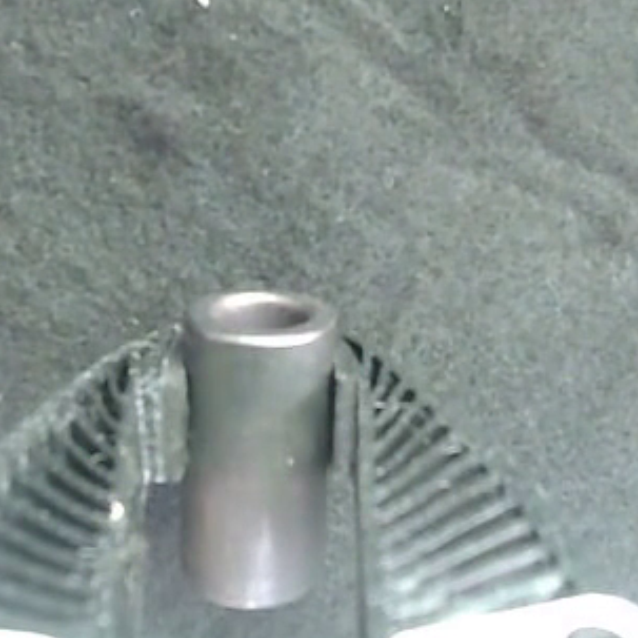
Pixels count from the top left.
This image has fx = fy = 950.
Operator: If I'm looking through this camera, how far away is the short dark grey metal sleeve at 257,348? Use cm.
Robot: 11.1
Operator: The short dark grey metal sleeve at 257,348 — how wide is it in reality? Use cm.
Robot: 1.8
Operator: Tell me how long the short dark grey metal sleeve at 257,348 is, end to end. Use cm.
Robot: 4.0
